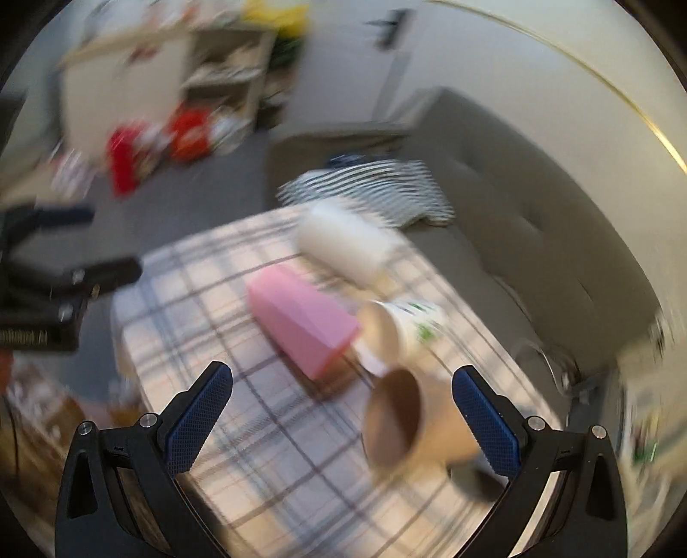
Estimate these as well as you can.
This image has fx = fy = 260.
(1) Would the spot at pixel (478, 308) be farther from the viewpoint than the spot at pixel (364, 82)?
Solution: no
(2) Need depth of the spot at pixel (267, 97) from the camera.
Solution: That's 149.9 cm.
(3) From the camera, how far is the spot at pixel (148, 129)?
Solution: Somewhere near 88.2 cm.
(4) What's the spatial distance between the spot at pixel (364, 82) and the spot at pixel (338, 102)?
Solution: roughly 22.6 cm
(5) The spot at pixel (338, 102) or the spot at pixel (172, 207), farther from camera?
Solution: The spot at pixel (338, 102) is the more distant one.
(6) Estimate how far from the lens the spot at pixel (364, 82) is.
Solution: The camera is 106.3 cm from the spot at pixel (364, 82).
